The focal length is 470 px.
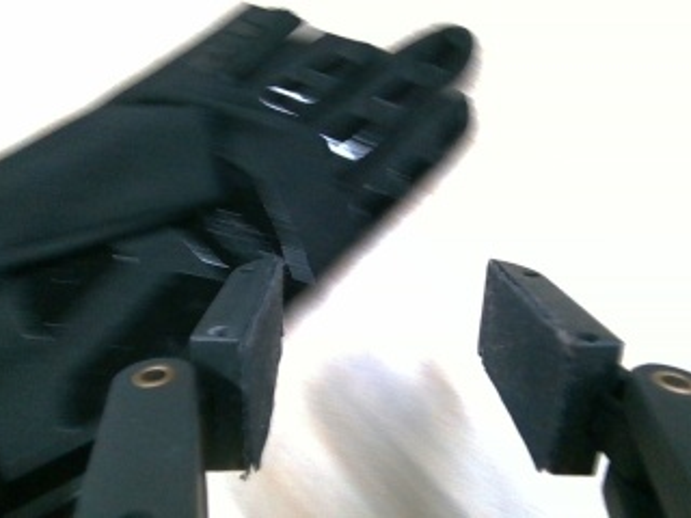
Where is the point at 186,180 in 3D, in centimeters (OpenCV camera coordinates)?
(-4.4, -2.2, 13.0)

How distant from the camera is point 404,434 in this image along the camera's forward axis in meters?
0.117

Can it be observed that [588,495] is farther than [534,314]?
Yes

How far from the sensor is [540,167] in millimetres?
158

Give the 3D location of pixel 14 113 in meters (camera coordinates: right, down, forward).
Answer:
(-0.112, -0.049, 0.155)

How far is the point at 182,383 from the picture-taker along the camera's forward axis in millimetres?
65

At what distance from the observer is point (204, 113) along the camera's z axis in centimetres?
13.7

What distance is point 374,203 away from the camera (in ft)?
0.453

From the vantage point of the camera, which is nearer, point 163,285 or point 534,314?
point 534,314

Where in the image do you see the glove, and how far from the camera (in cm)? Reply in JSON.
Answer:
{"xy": [93, 236], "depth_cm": 12.2}

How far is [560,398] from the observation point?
0.226ft

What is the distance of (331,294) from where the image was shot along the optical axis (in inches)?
5.23

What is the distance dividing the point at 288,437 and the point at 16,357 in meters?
0.068

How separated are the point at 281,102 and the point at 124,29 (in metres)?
0.083

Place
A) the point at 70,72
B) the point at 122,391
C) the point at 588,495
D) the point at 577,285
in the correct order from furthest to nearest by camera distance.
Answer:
the point at 70,72 → the point at 577,285 → the point at 588,495 → the point at 122,391

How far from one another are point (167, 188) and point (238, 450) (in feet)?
0.268

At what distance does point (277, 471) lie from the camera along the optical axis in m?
0.111

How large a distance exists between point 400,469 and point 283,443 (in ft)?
0.095
